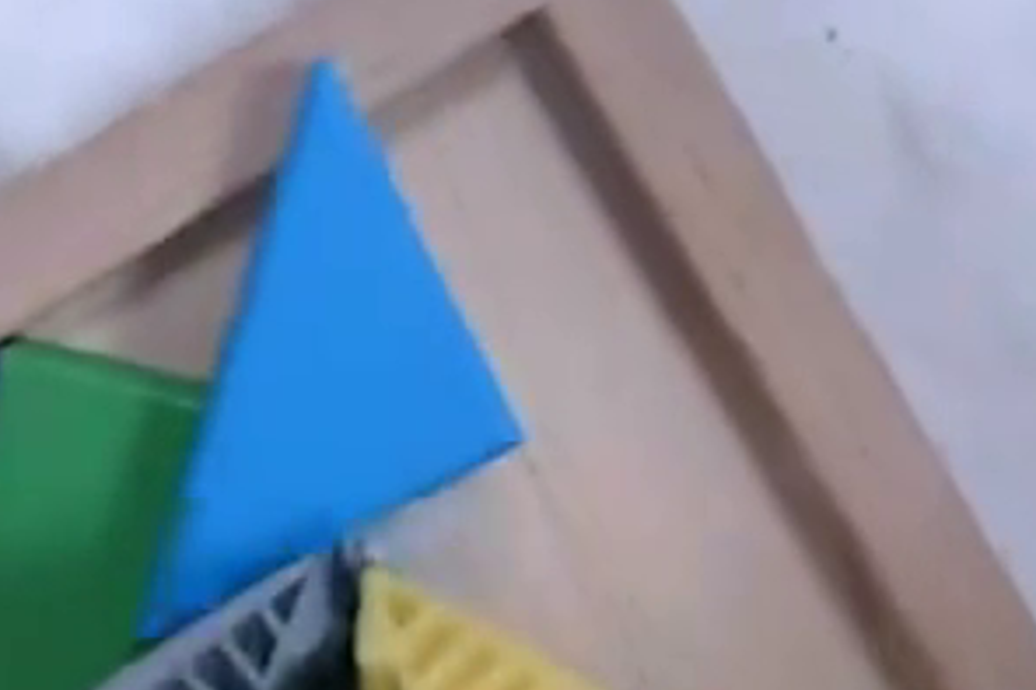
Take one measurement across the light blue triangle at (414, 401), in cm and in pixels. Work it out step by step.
True span ≈ 2.6 cm
Edges: (220, 344), (519, 432)
Span in the image = sqrt((519 - 220)^2 + (432 - 344)^2) = 312 px
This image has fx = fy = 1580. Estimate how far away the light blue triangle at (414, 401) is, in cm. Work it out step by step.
Distance from the camera = focal length * true span / span in the image = 1580 * 2.6 / 312 = 13.2 cm
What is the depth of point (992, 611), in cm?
14.3
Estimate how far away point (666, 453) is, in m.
0.143
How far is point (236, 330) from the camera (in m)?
0.129
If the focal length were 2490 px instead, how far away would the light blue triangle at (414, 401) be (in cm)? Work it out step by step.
Distance from the camera = focal length * true span / span in the image = 2490 * 2.6 / 312 = 20.8 cm
